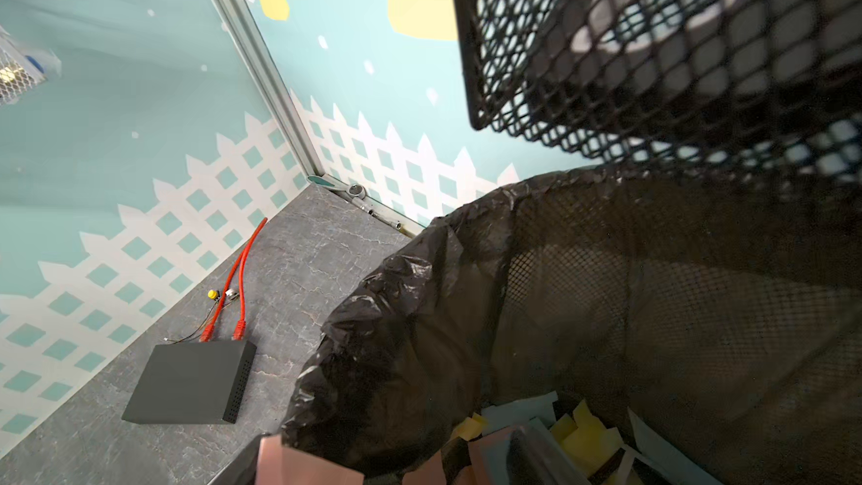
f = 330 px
Seen from the wrist camera, the pink sticky note at (423, 482) sits off the gripper axis vertically, at 136 millimetres down.
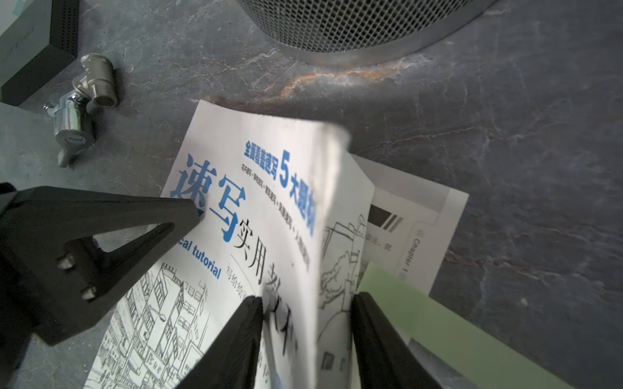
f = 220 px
Seen from the wrist camera, the pale green sticky note at (520, 373) sits off the gripper axis vertically, at 23 millimetres down.
